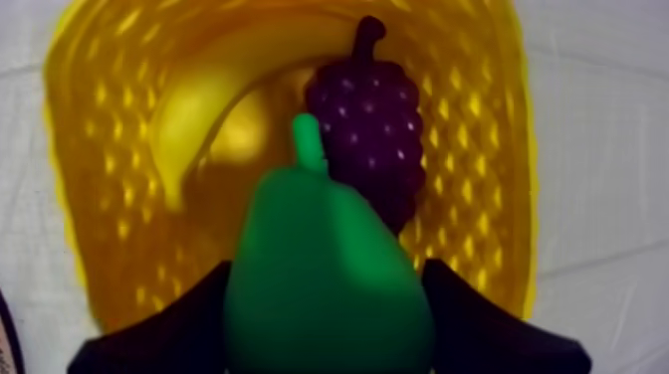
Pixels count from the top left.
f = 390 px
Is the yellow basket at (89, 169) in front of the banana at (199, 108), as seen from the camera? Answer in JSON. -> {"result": true}
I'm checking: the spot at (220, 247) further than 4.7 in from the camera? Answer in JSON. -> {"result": true}
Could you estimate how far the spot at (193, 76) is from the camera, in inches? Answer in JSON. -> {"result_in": 6.5}
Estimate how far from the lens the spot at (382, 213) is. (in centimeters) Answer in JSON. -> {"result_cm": 19.0}
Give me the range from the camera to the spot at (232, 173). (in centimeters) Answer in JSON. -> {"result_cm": 21.0}
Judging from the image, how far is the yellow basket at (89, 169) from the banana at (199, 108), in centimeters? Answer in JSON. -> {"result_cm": 6.6}
